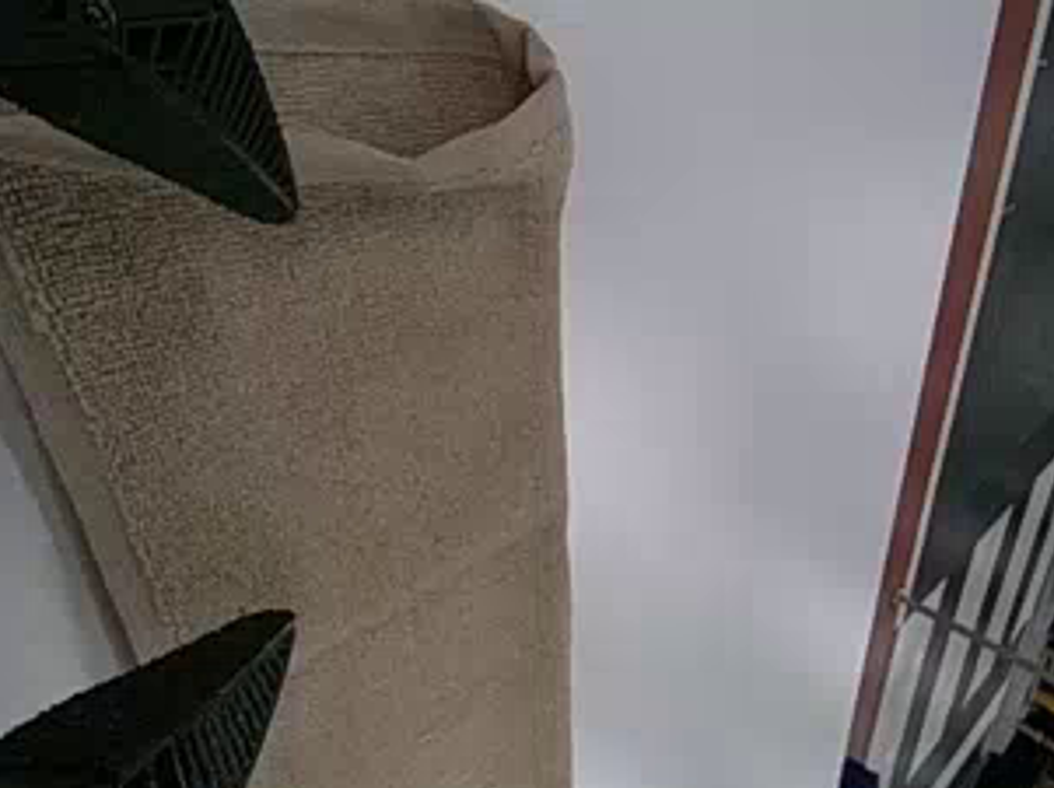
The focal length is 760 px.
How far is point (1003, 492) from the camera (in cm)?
436.4
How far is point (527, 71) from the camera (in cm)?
24.2
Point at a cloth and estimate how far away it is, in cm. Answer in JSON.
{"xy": [292, 390], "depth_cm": 22.8}
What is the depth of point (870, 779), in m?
2.257
